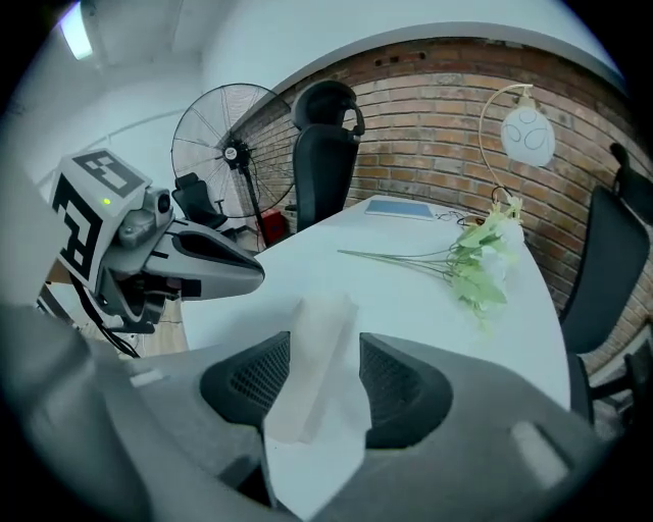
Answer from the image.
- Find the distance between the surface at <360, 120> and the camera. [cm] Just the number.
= 39.3
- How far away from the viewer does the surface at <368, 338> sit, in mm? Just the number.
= 99
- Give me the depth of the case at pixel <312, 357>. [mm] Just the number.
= 157
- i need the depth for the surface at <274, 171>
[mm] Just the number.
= 1209
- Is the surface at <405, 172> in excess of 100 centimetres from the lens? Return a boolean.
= false
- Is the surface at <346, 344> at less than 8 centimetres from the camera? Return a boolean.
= false
